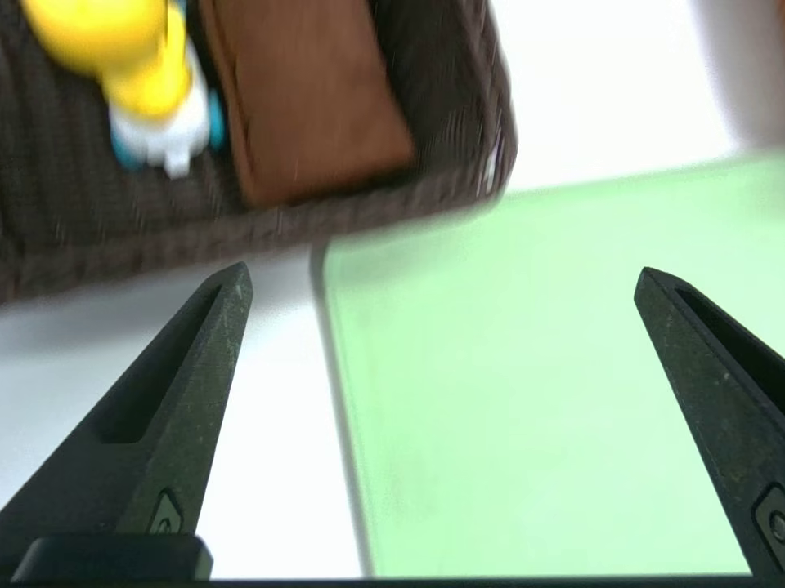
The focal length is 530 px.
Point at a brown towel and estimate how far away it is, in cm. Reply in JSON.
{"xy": [318, 127], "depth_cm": 28.3}
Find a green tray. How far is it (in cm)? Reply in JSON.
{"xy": [529, 464], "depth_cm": 31.1}
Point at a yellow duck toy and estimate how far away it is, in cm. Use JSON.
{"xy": [114, 39], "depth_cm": 20.6}
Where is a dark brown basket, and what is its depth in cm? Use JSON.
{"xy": [20, 219], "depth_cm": 29.0}
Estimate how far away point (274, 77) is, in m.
0.285
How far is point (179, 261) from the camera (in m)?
0.215
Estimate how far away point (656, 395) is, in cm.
32.3
